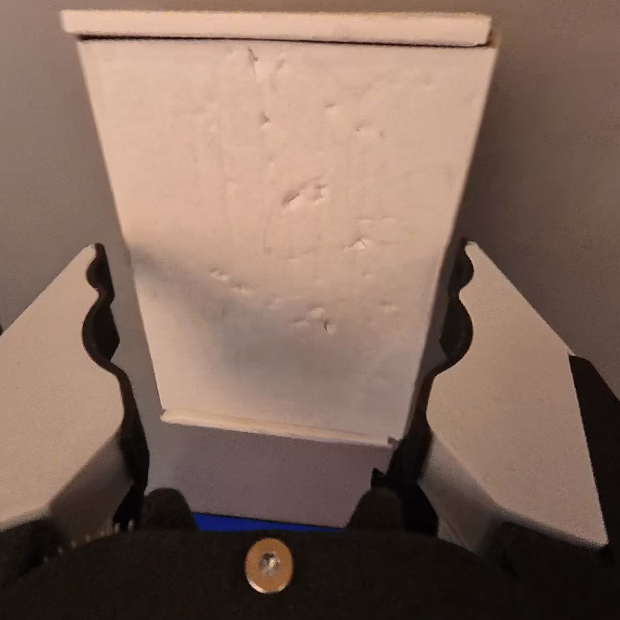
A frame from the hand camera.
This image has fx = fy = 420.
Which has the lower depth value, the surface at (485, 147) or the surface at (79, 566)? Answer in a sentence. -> The surface at (79, 566) is nearer the lens.
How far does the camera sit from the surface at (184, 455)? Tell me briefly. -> Depth: 0.303 m.
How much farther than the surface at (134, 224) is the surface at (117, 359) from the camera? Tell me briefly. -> by 0.120 m
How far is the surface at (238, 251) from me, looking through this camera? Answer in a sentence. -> Its depth is about 0.134 m.
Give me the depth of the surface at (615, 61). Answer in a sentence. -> The camera is 0.137 m from the surface at (615, 61).
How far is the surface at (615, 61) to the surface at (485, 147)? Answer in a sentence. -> My estimate is 0.044 m.
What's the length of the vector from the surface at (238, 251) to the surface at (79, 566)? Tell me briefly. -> About 0.097 m apart.
